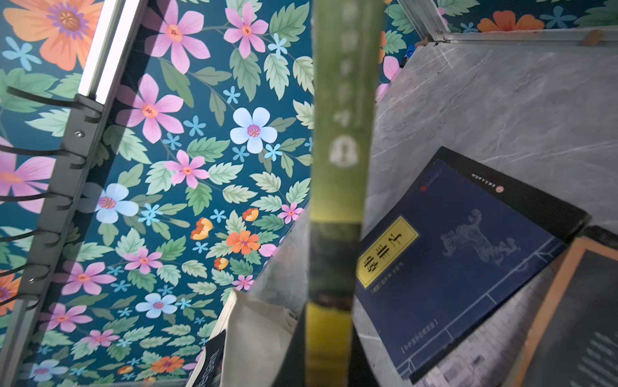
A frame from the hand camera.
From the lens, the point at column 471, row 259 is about 0.21 m away.
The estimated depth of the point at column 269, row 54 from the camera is 0.36 m.
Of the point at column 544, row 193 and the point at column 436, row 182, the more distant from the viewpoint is the point at column 436, row 182.
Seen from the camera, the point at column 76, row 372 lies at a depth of 0.58 m.
